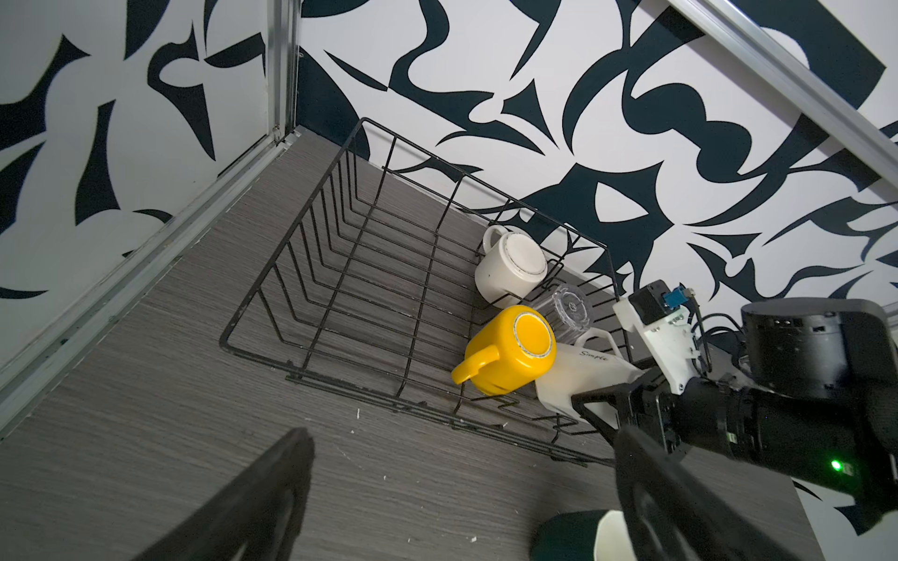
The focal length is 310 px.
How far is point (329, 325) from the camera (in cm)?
37.6
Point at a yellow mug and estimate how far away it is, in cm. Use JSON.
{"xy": [515, 354], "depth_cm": 32.7}
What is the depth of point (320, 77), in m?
0.51
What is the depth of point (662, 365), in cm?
27.6
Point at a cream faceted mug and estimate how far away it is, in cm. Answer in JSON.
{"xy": [588, 374], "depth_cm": 33.7}
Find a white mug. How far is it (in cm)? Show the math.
Pixel: (510, 267)
Edges: (480, 261), (543, 279)
Size in the image = √((543 - 480)² + (279 - 261)²) = 66 px
True size ≈ 9.2 cm
Depth = focal length · true size / size in the image = 310 · 9.2 / 66 = 43.2 cm
